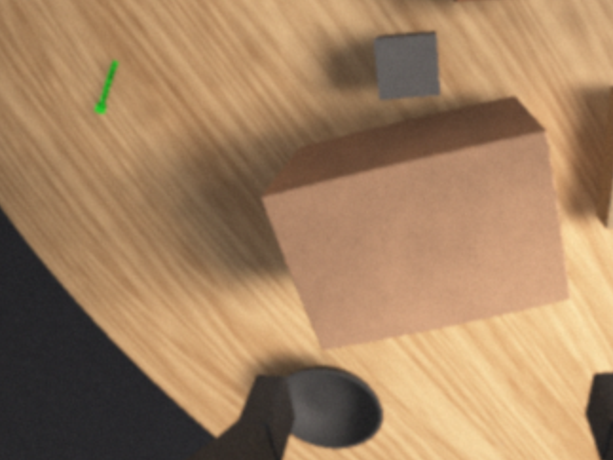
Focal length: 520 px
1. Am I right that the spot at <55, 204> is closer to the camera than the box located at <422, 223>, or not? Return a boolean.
False
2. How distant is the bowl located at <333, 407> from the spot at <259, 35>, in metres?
Approx. 0.278 metres
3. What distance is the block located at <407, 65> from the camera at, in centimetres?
Approx. 25.4 centimetres
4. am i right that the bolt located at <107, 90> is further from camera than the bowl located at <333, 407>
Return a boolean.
False
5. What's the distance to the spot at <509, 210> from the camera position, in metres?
Approx. 0.222 metres
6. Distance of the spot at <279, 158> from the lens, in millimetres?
Approx. 325 millimetres
